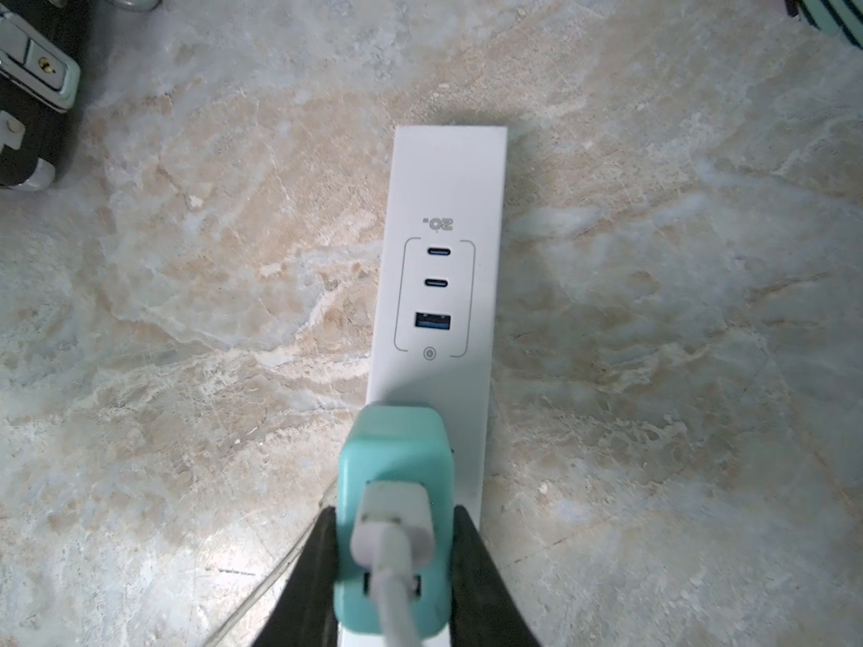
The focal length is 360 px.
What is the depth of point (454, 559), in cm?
7.4
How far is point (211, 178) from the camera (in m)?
0.185
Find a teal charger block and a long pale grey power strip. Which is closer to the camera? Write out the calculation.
Teal charger block: at (398, 448), depth ≈ 7.9 cm
Long pale grey power strip: at (441, 241), depth ≈ 13.3 cm
Depths: 7.9 < 13.3
Closer to the camera: teal charger block
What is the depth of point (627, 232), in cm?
15.4
